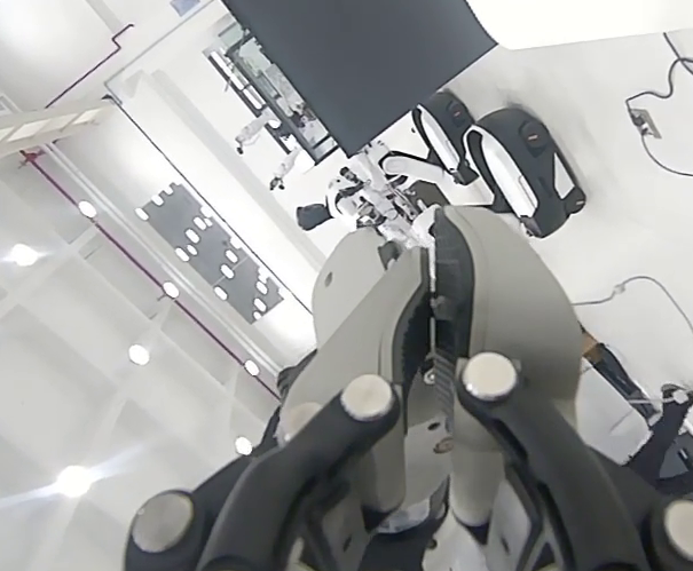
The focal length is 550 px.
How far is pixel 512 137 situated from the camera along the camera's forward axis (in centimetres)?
261.8

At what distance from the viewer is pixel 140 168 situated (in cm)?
664.5

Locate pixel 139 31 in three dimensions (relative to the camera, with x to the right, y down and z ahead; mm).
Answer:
(-2134, -2686, 5880)

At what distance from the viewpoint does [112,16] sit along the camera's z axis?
5.778 meters

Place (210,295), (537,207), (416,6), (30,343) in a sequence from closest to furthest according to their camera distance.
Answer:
(416,6), (537,207), (30,343), (210,295)

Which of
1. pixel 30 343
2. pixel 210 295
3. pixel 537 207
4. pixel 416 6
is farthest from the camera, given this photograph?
pixel 210 295

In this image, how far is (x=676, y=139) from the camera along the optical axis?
173.2 centimetres

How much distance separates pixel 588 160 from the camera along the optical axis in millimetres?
2479

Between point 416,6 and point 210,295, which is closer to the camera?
point 416,6

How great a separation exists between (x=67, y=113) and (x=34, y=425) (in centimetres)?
329.4

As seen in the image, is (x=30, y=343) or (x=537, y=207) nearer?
(x=537, y=207)

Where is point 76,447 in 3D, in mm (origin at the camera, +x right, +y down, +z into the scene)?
(-2244, 1394, 5008)

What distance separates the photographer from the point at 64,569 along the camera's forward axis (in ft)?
14.342

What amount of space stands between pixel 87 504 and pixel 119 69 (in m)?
4.336

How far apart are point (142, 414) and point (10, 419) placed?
3.985ft

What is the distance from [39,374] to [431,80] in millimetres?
4693

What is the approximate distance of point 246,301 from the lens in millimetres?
7184

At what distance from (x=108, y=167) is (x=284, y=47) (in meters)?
5.555

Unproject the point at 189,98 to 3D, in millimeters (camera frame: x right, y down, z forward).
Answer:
(-1649, -2062, 6184)

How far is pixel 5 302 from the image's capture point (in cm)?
519.4

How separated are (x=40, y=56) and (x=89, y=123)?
826 mm

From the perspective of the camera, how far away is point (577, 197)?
2.751 meters
